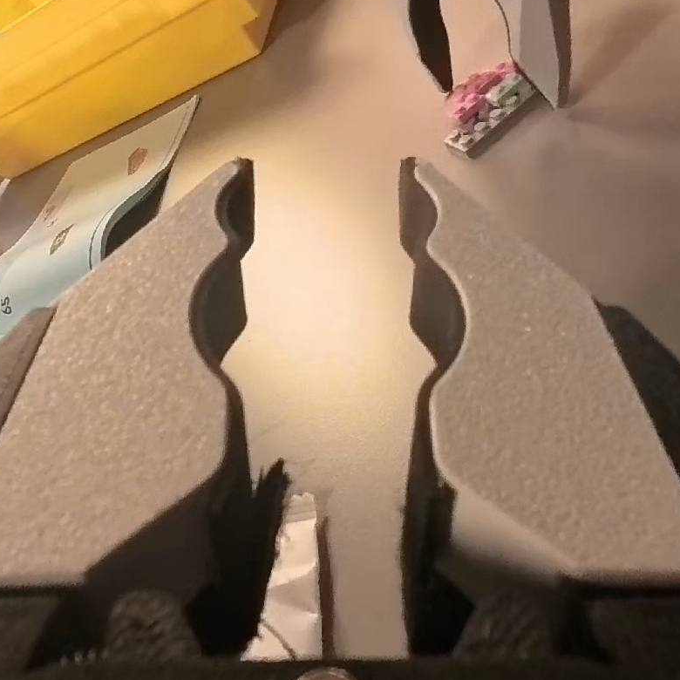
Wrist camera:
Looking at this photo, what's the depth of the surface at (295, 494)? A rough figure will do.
Around 8 in.
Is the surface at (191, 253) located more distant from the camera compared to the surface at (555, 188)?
No.
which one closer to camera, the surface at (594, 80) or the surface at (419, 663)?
Closer: the surface at (419, 663)
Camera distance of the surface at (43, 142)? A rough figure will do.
The surface at (43, 142) sits about 21 in away.
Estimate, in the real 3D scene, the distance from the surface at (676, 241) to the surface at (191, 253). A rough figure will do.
~6 in
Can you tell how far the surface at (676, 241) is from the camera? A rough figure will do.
The surface at (676, 241) sits about 8 in away.
